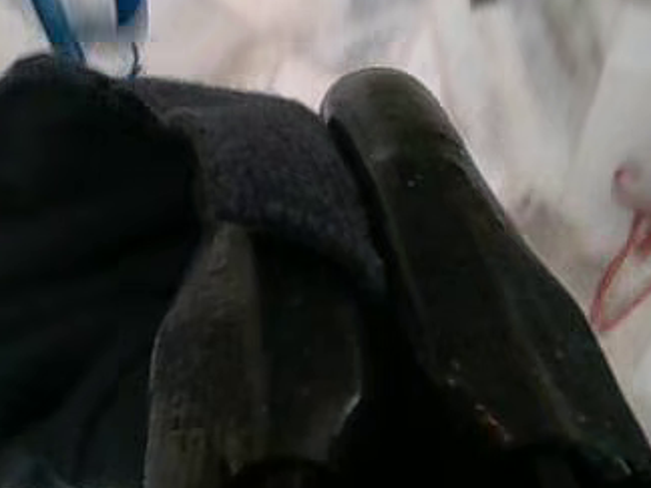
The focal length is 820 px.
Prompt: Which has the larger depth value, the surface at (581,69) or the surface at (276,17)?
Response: the surface at (581,69)

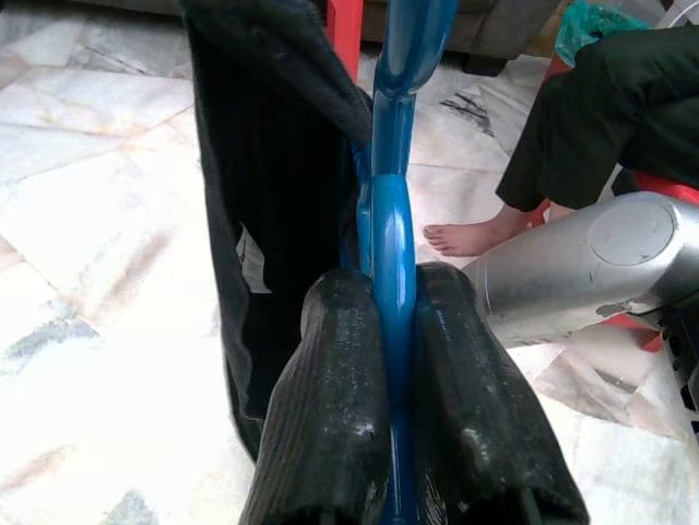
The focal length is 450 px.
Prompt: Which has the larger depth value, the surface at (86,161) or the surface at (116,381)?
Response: the surface at (86,161)

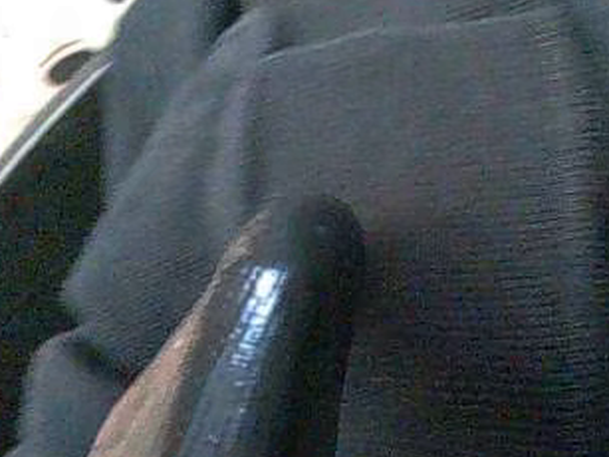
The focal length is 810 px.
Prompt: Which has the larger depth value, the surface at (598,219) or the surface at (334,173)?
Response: the surface at (334,173)

